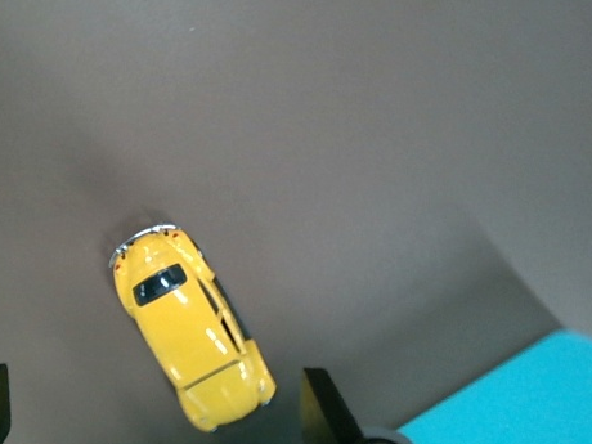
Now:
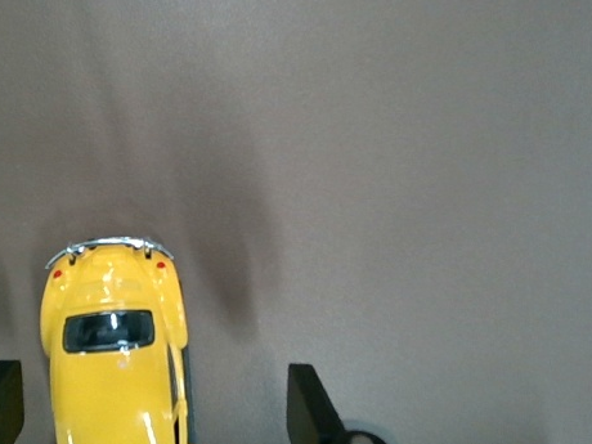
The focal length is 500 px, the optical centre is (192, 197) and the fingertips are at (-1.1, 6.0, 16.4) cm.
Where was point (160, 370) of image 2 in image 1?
[198, 295]
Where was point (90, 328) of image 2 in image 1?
[148, 288]
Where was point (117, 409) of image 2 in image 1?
[183, 327]
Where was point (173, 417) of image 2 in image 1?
[218, 319]
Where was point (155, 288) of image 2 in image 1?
[177, 250]
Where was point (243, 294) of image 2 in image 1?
[238, 232]
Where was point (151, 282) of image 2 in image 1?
[173, 247]
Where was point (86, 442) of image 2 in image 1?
[173, 351]
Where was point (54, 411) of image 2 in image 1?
[147, 340]
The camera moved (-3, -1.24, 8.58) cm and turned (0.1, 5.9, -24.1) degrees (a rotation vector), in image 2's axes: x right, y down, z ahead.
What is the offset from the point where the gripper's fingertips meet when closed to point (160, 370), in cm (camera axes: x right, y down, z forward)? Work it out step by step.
Same point in image 1: (198, 295)
Lens distortion: small
With the camera's turn undone = (198, 295) rotated by (-0.1, -5.9, 24.1) degrees = (107, 280)
Shift in y = 280 - 370 = -90 px
Pixels from centre = 280 - 197 = 83 px
Depth = (focal length * move down - pixels from centre * move ahead) / shift = (500 * (-1.24) - 83 * 8.58) / (-90) = (-620 - 712.14) / (-90) = -1332.14 / (-90) = 14.8 cm
Right of the camera = (x - centre x) * depth / focal length = (160 - 192) * 14.8 / 500 = -0.9 cm
Down from the camera = (y - centre y) * depth / focal length = (370 - 197) * 14.8 / 500 = 5.1 cm
From the fingertips = (right, down, depth) - fingertips = (-0.9, 5.1, 14.8) - (-1.1, 6.0, 16.4) = (0.2, -0.9, -1.6) cm
Between the fingers? yes
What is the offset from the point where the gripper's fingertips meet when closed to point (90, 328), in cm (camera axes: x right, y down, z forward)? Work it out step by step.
Same point in image 1: (148, 288)
Lens distortion: small
With the camera's turn undone = (148, 288) rotated by (-0.1, -5.9, 24.1) degrees = (63, 253)
Shift in y = 253 - 328 = -75 px
Pixels from centre = 253 - 197 = 56 px
Depth = (focal length * move down - pixels from centre * move ahead) / shift = (500 * (-1.24) - 56 * 8.58) / (-75) = (-620 - 480.48) / (-75) = -1100.48 / (-75) = 14.7 cm
Right of the camera = (x - centre x) * depth / focal length = (90 - 192) * 14.7 / 500 = -3.0 cm
Down from the camera = (y - centre y) * depth / focal length = (328 - 197) * 14.7 / 500 = 3.9 cm
From the fingertips = (right, down, depth) - fingertips = (-3.0, 3.9, 14.7) - (-1.1, 6.0, 16.4) = (-1.9, -2.1, -1.7) cm
Between the fingers? no
